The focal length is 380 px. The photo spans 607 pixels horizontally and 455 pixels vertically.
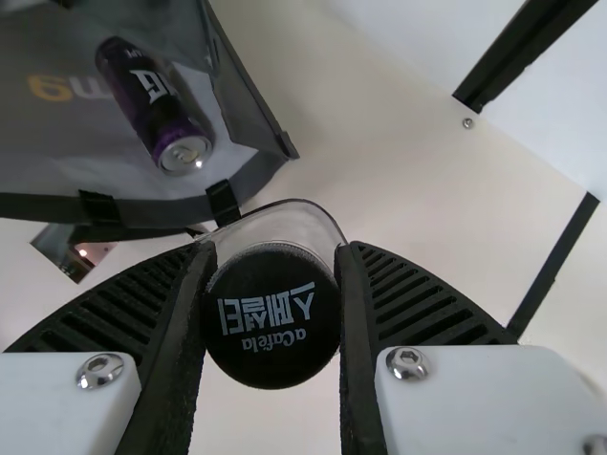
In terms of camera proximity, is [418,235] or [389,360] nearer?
[389,360]

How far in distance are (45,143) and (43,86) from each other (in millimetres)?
65

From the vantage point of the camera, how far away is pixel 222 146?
380 millimetres

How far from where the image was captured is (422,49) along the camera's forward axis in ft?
1.406

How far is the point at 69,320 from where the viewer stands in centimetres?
8.1

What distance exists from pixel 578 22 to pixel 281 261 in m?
0.353

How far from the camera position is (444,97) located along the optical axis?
1.492ft

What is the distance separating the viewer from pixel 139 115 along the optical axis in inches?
13.57

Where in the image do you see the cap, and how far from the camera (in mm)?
[271,322], 98 mm

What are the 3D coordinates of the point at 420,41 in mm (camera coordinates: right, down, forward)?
(132, -210, 422)

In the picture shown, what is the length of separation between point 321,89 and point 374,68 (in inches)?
2.83

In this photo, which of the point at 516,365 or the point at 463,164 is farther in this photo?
the point at 463,164

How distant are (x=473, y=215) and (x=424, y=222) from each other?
0.191 feet

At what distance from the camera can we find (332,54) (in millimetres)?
457

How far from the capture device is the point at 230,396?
0.372 m

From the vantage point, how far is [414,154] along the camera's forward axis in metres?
0.437

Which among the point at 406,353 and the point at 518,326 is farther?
the point at 518,326

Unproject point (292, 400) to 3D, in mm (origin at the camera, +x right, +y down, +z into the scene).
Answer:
(-10, 173, 374)
